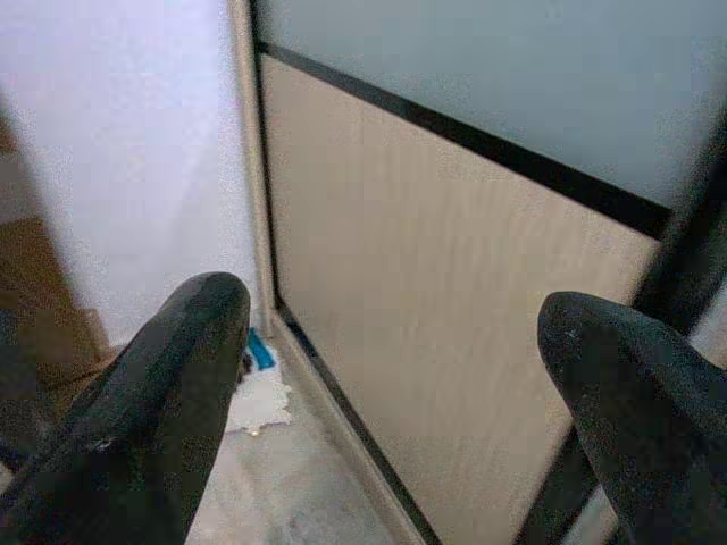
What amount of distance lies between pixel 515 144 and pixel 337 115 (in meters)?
0.30

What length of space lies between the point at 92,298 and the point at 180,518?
98.1cm

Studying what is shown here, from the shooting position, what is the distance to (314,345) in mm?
916

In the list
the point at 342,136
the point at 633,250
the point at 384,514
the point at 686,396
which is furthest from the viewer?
the point at 384,514

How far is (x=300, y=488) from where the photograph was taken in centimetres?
84.1

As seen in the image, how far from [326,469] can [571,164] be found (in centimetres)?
74.4

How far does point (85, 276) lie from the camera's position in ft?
2.89

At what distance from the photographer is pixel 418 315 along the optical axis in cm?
54.1

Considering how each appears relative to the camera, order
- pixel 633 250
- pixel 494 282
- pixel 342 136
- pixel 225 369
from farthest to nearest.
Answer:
1. pixel 342 136
2. pixel 494 282
3. pixel 633 250
4. pixel 225 369

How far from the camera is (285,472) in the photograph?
2.830ft

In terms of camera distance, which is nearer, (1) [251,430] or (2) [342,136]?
(2) [342,136]

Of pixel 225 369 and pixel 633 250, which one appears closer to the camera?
pixel 225 369

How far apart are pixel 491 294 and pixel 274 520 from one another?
617mm

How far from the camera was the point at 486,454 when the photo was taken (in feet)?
1.62

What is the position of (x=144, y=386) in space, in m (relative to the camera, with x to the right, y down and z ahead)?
(-0.030, 0.015, 0.062)

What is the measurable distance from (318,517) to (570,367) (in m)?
0.83

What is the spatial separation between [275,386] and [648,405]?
1003 mm

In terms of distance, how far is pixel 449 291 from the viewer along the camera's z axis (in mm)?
477

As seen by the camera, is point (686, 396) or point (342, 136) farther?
point (342, 136)

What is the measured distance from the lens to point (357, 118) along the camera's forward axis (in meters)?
0.55

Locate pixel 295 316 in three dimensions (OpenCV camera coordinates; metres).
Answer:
(-0.147, 0.093, 0.968)

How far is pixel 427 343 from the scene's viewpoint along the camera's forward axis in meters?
0.54

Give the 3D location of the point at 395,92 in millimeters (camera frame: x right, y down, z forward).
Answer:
(31, -186, 479)
